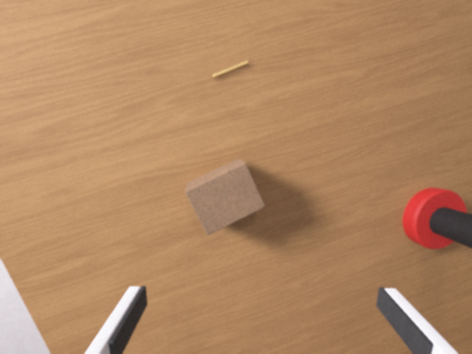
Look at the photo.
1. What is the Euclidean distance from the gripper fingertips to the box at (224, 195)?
Approx. 15.5 cm
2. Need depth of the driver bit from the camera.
Approx. 28.1 cm
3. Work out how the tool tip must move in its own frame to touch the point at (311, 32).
Right 8.0 cm, then up 18.3 cm, then forward 23.5 cm
